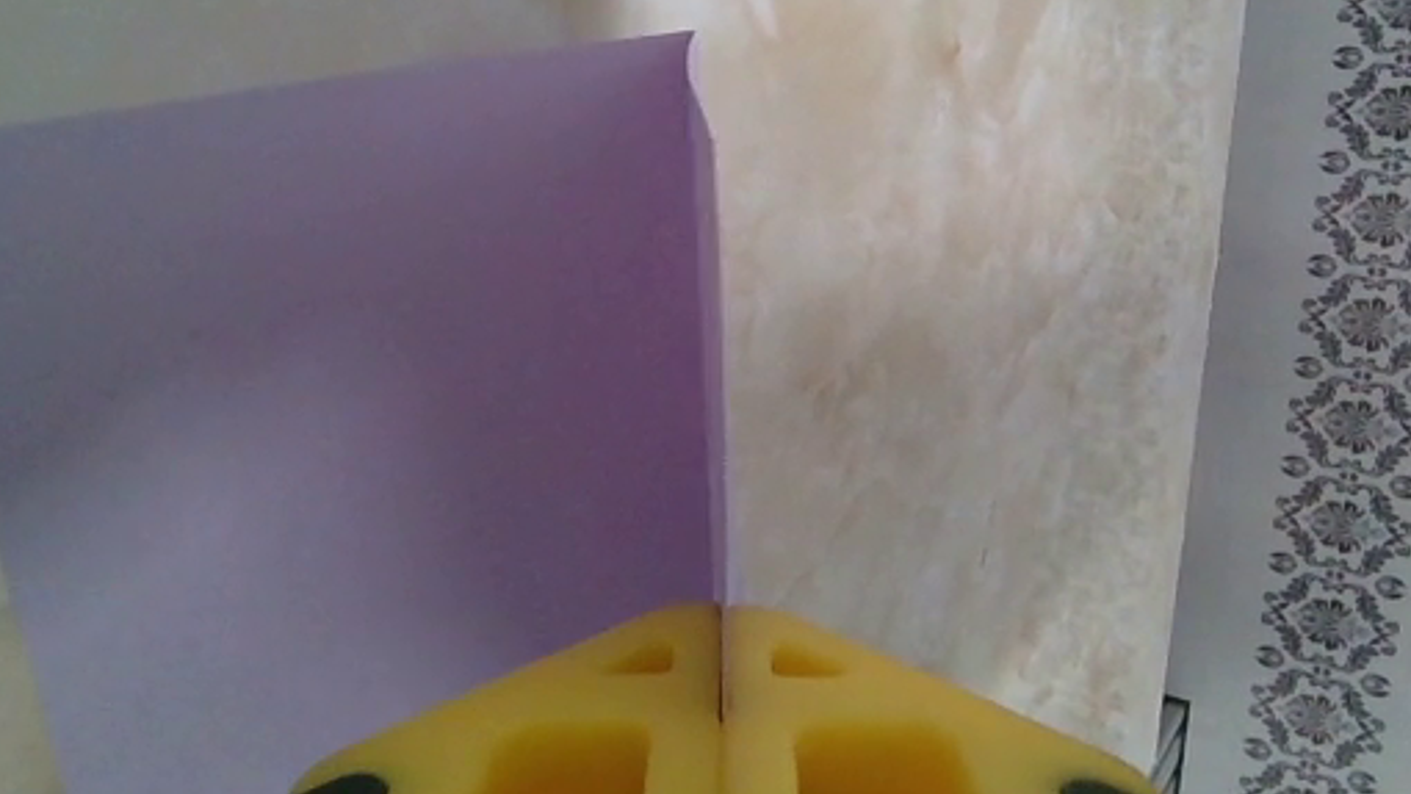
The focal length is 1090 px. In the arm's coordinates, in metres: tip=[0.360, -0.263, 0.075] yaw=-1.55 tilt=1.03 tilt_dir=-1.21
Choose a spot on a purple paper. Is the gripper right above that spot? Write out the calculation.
Purple paper: pixel (333, 369)
Going straight down, the gripper lands at: (300, 519)
Error right in the image ≈ 0.005 m
Error up in the image ≈ 0.016 m
Image right, in the arm's axes = (cos(yaw), sin(yaw)) = (cos(-1.55), sin(-1.55)) = (0.021, -1.000)
Image up, in the arm's axes = (-sin(yaw), cos(yaw)) = (1.000, 0.021)
Move = error right × image right + error up × image up = 0.005 × (0.021, -1.000) + 0.016 × (1.000, 0.021) = (0.016, -0.005) m
Target = tip + move = (0.360, -0.263) + (0.016, -0.005) = (0.376, -0.268) m
Length of the move = √(0.016² + (-0.005)²) = 0.017 m
Lined up (within 0.02 m)? 0.017 < 0.02, so yes
